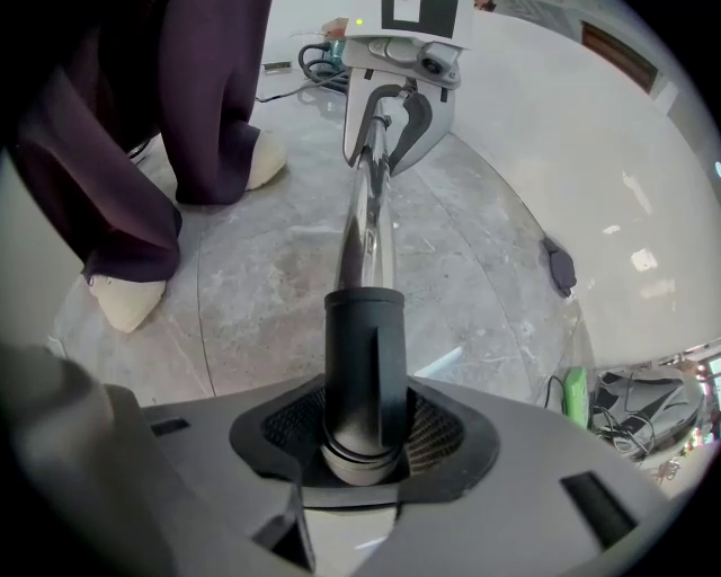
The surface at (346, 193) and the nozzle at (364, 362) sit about 25.3 centimeters from each other.
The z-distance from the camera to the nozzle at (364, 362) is 8.1 centimeters.
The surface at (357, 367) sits 8.0 centimeters from the camera.
